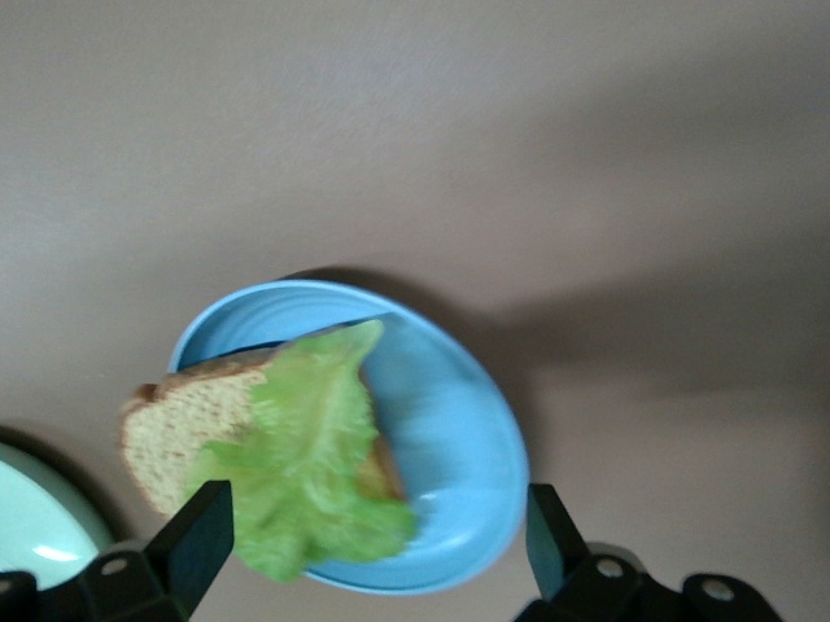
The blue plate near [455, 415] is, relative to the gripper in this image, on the right.
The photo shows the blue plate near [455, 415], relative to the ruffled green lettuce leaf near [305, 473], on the right.
